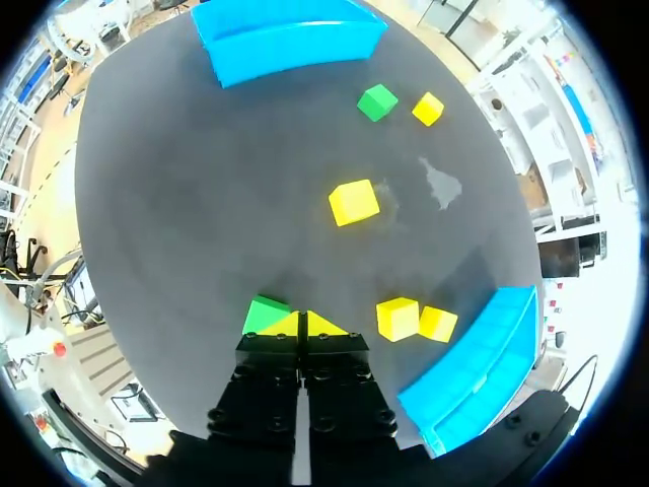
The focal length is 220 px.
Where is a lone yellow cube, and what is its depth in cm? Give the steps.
Position in the image: (354, 201)
Endpoints: (347, 182), (359, 220)
Apparent span = √((359 - 347)² + (220 - 182)²) = 40 px
Real span ≈ 3.2 cm
Distance = focal length · real span / apparent span = 220 · 3.2 / 40 = 17.6 cm
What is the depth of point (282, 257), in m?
0.182
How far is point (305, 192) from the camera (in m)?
0.191
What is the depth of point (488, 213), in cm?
22.1
